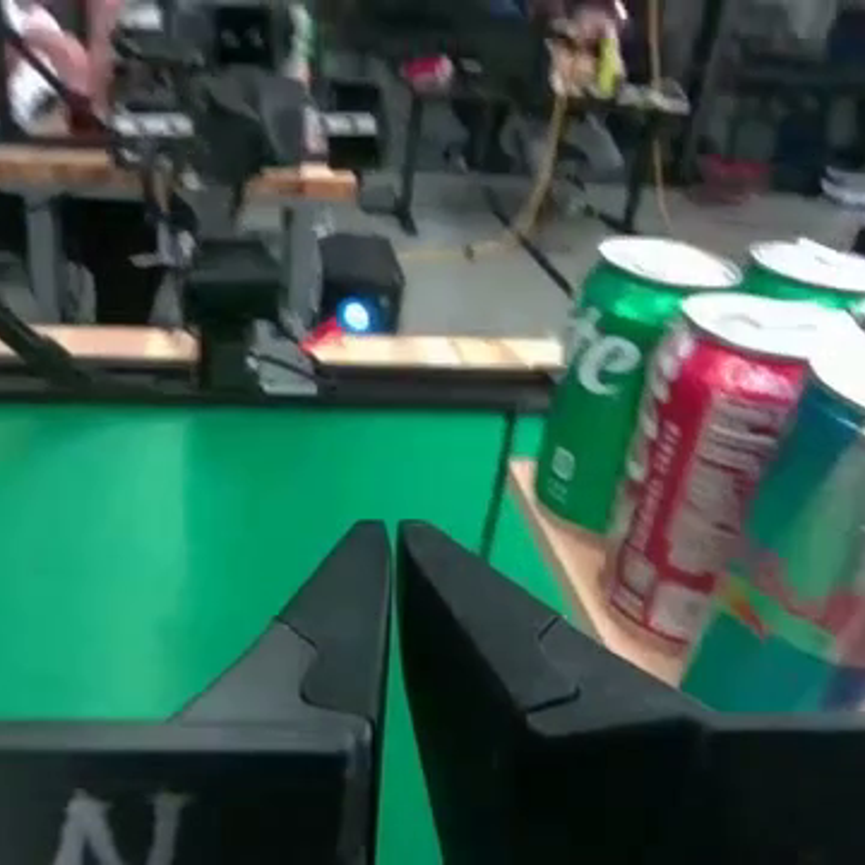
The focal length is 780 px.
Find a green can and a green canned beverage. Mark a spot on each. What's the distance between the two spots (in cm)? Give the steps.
Green can: at (654, 272), depth: about 30.0 cm
Green canned beverage: at (798, 272), depth: about 30.6 cm
Offset in the image plane: about 6.0 cm
Depth offset = 30.6 - 30.0 = 0.6 cm
Distance = sqrt(offset in the image plane^2 + depth offset^2) = sqrt(6.0^2 + 0.6^2) = 6.0 cm
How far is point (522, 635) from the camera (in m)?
0.071
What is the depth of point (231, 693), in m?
0.062
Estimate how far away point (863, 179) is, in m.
4.562
